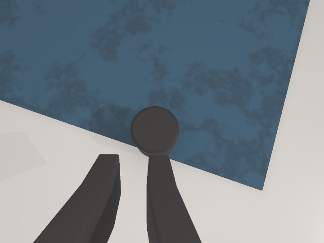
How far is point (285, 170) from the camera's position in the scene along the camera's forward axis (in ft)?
0.532

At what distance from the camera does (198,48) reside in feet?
0.599

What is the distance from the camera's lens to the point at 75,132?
0.171 meters

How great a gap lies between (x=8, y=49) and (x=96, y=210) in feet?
0.516

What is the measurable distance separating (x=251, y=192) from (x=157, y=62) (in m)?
0.099

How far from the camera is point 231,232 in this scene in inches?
6.06

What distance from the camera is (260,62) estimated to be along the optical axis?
0.179 metres

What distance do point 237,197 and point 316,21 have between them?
0.131 metres

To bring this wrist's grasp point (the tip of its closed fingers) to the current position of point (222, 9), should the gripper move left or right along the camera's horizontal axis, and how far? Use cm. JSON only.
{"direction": "right", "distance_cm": 5.3}

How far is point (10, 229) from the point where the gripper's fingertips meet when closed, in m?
0.101

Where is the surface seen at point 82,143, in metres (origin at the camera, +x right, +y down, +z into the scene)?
(-0.049, 0.014, 0.169)

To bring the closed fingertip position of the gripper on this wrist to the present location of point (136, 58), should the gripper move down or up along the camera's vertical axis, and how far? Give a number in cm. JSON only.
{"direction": "up", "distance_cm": 6.2}

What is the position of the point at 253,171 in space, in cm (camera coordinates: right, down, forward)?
(5.4, 2.9, 16.1)

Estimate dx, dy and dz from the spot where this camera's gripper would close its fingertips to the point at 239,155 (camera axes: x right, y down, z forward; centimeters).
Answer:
(5.7, 0.0, 5.8)

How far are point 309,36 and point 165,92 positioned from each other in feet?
0.343

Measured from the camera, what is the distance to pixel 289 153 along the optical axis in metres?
0.165

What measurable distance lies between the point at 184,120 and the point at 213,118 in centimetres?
1.8

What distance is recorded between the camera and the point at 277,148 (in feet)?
0.543

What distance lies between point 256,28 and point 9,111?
172 mm

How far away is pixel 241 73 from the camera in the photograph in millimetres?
177

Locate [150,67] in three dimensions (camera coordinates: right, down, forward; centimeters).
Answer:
(-0.8, -3.6, 18.0)

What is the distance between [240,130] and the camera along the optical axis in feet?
0.550

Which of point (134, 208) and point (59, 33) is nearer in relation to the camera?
point (134, 208)

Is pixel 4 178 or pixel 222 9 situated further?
pixel 222 9
